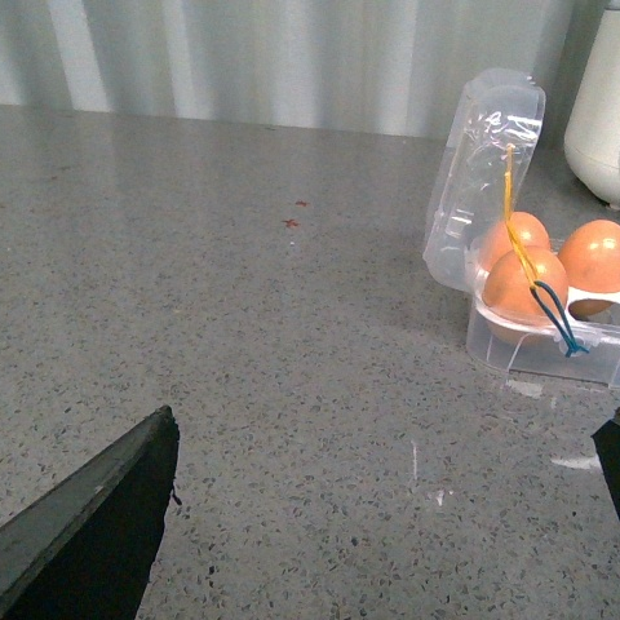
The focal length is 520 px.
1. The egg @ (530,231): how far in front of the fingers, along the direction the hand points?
8 in
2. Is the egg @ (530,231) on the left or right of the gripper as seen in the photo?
right
